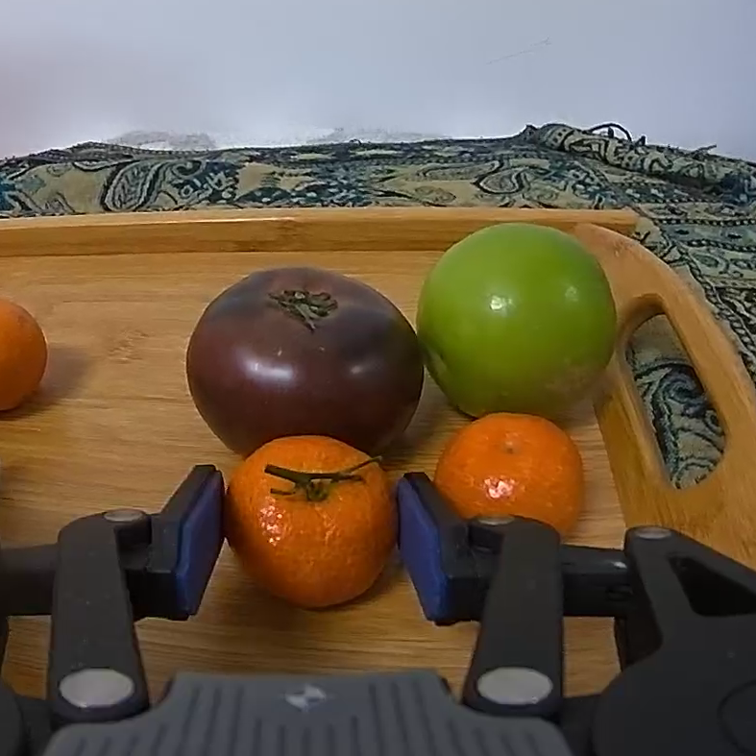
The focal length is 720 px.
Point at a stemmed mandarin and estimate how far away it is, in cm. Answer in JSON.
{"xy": [311, 519], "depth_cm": 14.8}
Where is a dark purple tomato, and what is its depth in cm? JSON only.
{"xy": [304, 354], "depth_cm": 18.1}
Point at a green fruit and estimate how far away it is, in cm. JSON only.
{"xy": [515, 318], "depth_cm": 18.3}
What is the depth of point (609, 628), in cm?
13.6
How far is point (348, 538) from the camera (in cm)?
14.8
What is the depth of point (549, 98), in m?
0.56
